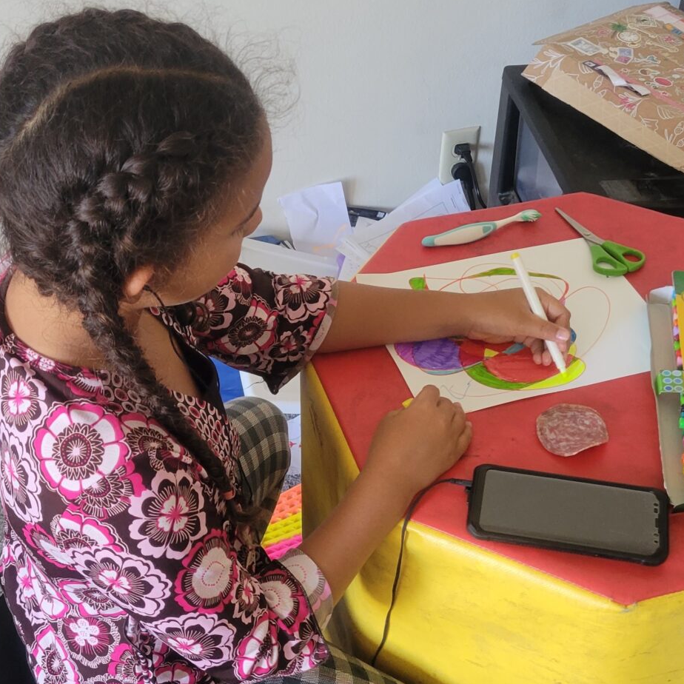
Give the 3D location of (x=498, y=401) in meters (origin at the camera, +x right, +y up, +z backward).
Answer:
(0.13, -0.05, -0.67)

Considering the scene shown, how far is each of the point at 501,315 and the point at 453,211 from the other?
0.81 metres

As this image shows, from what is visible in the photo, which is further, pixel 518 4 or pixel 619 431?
pixel 518 4

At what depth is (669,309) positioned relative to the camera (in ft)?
2.39

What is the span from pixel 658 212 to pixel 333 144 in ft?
2.38

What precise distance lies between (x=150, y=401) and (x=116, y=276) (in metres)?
0.11

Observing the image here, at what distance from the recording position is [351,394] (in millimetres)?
694

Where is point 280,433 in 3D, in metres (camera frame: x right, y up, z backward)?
(-0.08, -0.11, -0.99)

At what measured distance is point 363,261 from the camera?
4.63 ft

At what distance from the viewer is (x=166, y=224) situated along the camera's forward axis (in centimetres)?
51

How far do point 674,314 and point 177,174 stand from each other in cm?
45

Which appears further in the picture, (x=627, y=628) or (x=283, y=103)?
(x=283, y=103)

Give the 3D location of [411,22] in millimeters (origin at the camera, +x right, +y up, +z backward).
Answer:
(116, 537, -1336)

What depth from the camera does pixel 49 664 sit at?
2.16ft

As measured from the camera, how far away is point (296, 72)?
1.33 meters

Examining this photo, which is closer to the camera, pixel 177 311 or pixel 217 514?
pixel 217 514

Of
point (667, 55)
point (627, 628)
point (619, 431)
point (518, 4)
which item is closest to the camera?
point (627, 628)

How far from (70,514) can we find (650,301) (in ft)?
1.78

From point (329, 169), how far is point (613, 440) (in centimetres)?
99

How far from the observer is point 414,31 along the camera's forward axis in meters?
1.35

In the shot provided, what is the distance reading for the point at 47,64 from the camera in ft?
1.68

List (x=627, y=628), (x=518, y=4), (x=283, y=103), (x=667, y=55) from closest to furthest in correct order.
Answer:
(x=627, y=628)
(x=283, y=103)
(x=667, y=55)
(x=518, y=4)

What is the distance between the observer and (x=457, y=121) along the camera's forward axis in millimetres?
1479
